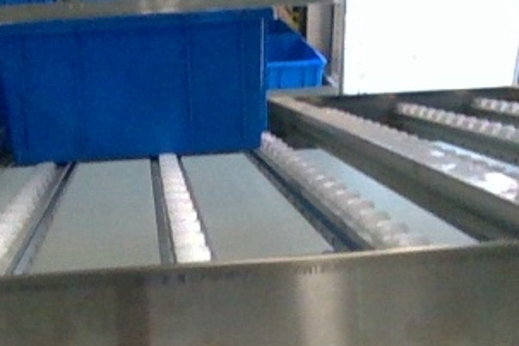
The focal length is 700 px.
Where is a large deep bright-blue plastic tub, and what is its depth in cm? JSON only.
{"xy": [168, 83], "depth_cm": 83.7}
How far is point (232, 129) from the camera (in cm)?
86.7
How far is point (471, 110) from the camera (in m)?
1.26
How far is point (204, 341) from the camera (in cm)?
37.4
